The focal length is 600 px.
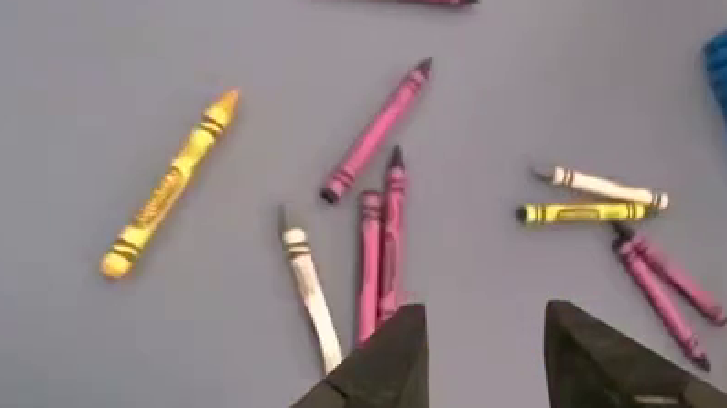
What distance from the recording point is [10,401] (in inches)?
8.67

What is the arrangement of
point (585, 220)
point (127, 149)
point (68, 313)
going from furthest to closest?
1. point (585, 220)
2. point (127, 149)
3. point (68, 313)

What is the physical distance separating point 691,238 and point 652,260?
1.61 inches

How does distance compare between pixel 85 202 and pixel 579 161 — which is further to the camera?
pixel 579 161

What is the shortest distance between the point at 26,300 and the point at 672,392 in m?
0.228

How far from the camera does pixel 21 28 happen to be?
0.251 meters

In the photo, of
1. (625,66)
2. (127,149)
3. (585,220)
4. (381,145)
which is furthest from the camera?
(625,66)

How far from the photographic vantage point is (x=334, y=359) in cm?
25.0

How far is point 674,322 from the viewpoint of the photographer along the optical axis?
308mm

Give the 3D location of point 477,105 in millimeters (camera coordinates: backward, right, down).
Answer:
(-308, 59, -51)

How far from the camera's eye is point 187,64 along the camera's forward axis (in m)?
0.268

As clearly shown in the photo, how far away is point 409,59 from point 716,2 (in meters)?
0.241

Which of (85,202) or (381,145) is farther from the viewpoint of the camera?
(381,145)

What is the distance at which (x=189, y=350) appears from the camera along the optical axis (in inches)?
9.49

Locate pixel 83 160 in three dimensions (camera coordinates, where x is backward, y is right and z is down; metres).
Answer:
(-0.246, -0.108, -0.017)

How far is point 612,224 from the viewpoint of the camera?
0.318 meters

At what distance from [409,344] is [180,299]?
0.593ft

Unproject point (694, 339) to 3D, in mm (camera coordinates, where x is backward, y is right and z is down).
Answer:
(-310, 184, 75)

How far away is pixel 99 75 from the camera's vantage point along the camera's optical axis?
256mm

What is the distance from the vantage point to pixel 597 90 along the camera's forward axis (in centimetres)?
33.6

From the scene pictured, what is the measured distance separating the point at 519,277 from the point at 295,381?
12.1 centimetres

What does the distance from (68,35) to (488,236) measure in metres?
0.202
